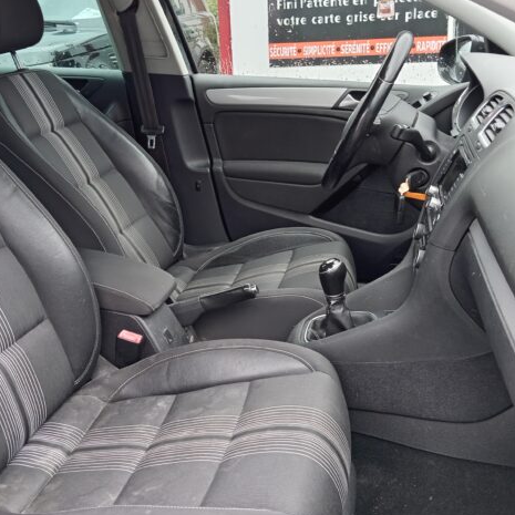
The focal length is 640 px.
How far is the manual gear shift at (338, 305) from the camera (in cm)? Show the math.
Opposite edges: (333, 258), (333, 335)
Real size ≈ 14.9 cm
Size in pixels = 335 - 258 = 77 px
Distance from the camera = focal length * real size / size in pixels = 640 * 14.9 / 77 = 123.8 cm
